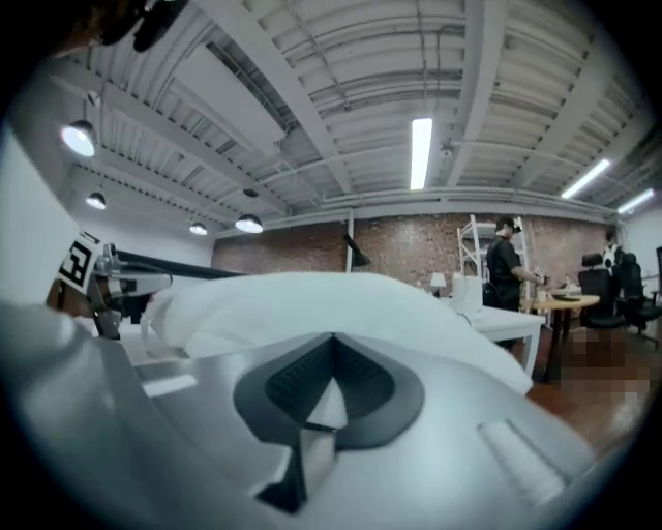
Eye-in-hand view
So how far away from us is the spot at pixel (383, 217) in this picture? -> 3.12 m
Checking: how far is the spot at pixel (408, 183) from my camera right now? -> 2.78 m
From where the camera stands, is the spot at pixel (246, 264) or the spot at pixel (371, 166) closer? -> The spot at pixel (371, 166)
